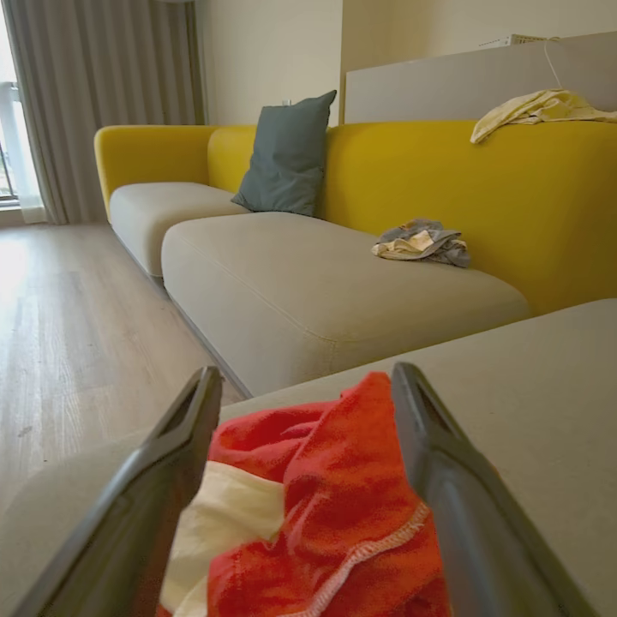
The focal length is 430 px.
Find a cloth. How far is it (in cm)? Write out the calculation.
Position in the image: (419, 241)
Opposite edges: (380, 236), (465, 245)
Size in the image = √((465 − 380)² + (245 − 236)²) = 85 px
Physical size ≈ 18.8 cm
Depth = focal length × physical size ÷ size in the image = 430 × 18.8 ÷ 85 = 95.1 cm
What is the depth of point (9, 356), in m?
1.29
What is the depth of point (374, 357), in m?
0.70
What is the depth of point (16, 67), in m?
2.58
